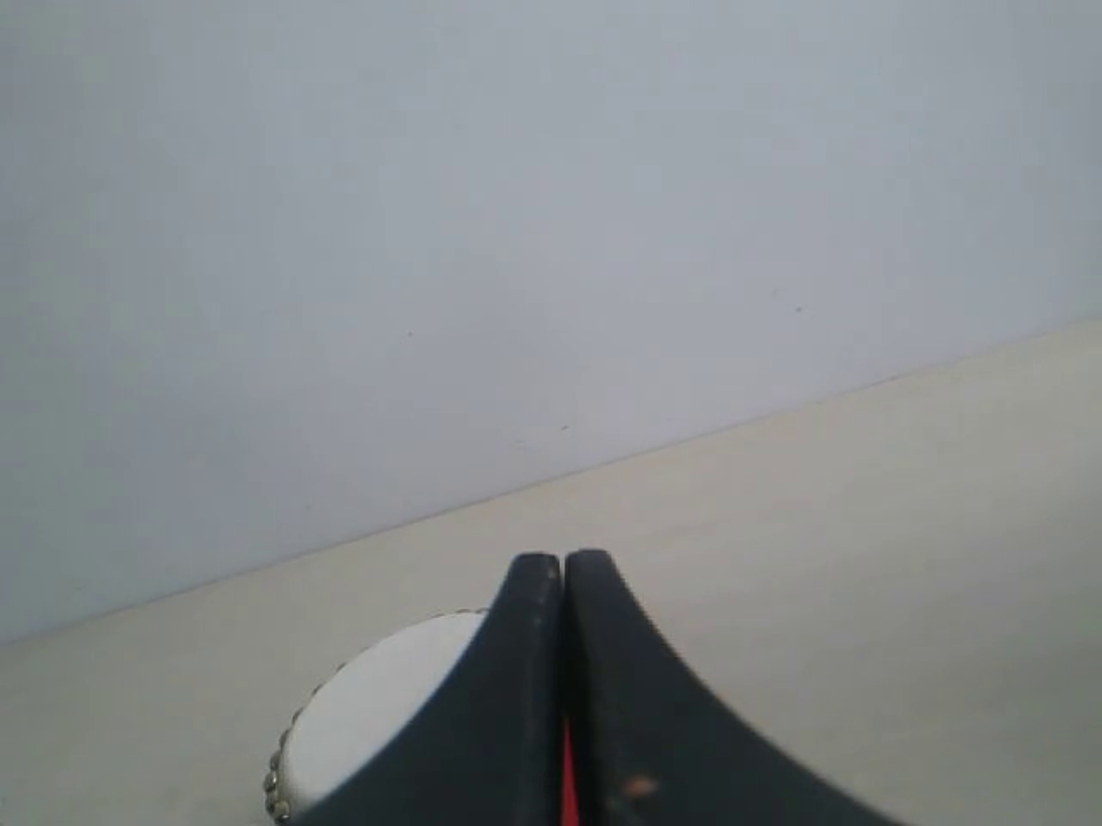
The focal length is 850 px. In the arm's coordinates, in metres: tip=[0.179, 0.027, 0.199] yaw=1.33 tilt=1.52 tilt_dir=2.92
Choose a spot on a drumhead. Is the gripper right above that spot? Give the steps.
Drumhead: at (372, 709)
Where the gripper would land: below the image
Error right in the image ~ -0.117 m
Error up in the image ~ 0.155 m
Image right, in the arm's axes = (cos(yaw), sin(yaw)) = (cos(1.33), sin(1.33)) = (0.238, 0.971)
Image up, in the arm's axes = (-sin(yaw), cos(yaw)) = (-0.971, 0.238)
Move = error right * image right + error up * image up = -0.117 * (0.238, 0.971) + 0.155 * (-0.971, 0.238) = (-0.178, -0.077) m
Goal = tip + move = (0.179, 0.027) + (-0.178, -0.077) = (0.001, -0.050) m
Length of the move = sqrt((-0.178)**2 + (-0.077)**2) = 0.194 m
Lined up (within 0.02 m)? 0.194 >= 0.02, so no
